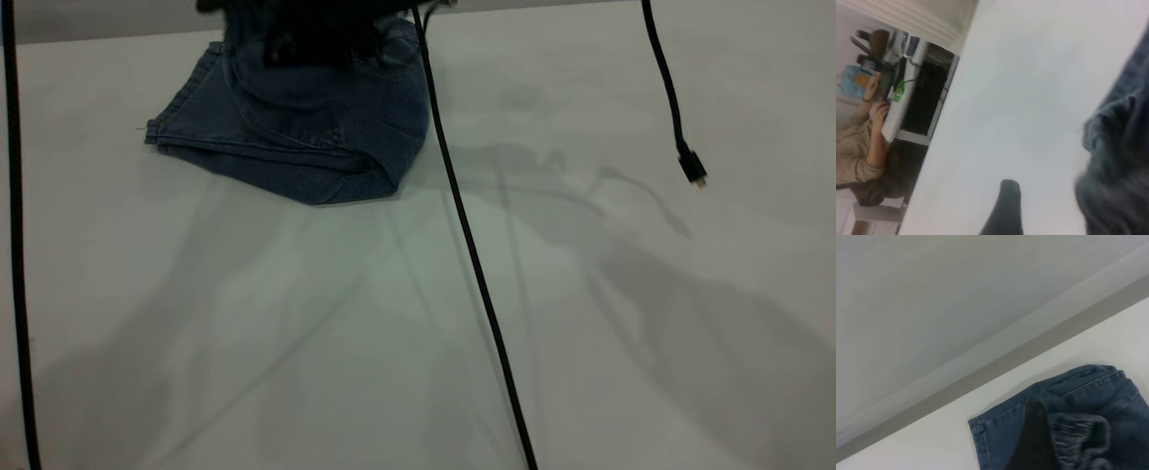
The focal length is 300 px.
(1) Calculate the distance from the seated person at <870, 147> to the spot at pixel <931, 125>. (in cm) Reply in plain English.
Solution: 36 cm or so.
(2) Work out how far the seated person at <870, 147> is from the camera's viewpoint. (in cm) Reply in plain English.
Solution: About 164 cm.
(3) I want to know how far the spot at pixel <882, 195> is from the camera. (in cm) Reply in plain English.
Solution: The camera is 170 cm from the spot at pixel <882, 195>.
(4) How far is the spot at pixel <845, 184> from where the picture was taken? (in cm) Reply in plain English.
Solution: Its depth is about 169 cm.
